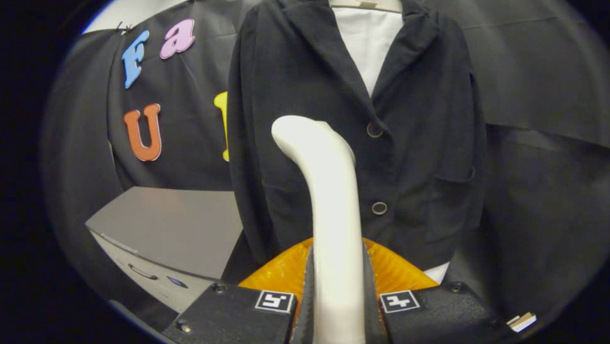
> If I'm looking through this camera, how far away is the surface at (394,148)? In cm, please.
25.6 centimeters
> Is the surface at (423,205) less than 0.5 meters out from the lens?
yes
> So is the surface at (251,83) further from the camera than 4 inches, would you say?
yes
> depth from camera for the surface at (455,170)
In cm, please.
25.8 centimeters
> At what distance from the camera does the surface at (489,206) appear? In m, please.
0.455 meters
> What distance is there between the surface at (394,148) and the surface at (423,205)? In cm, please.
11.9 centimeters
